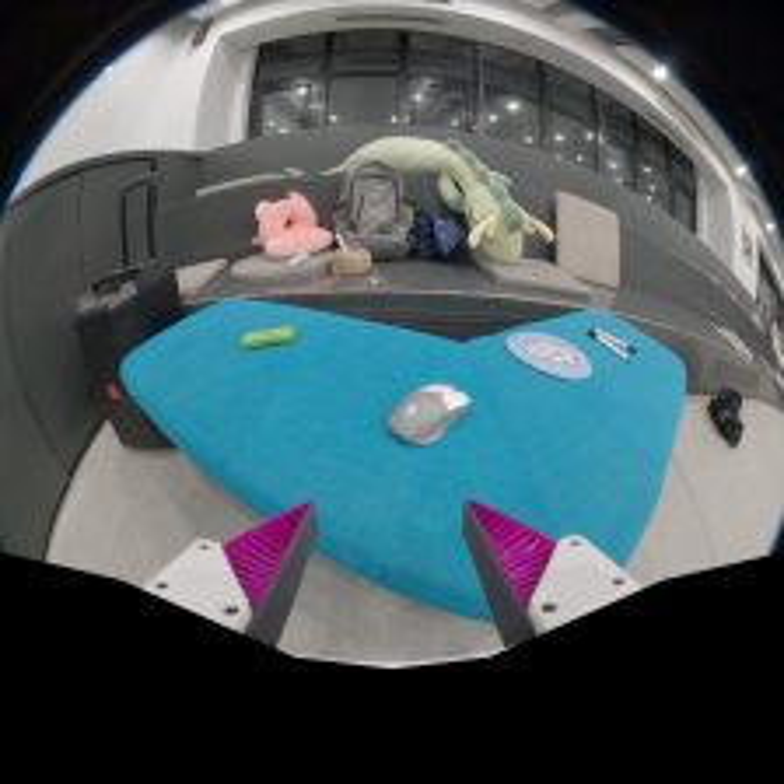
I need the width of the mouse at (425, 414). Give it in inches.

2.5 inches.

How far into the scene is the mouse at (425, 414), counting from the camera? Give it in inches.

14.9 inches.

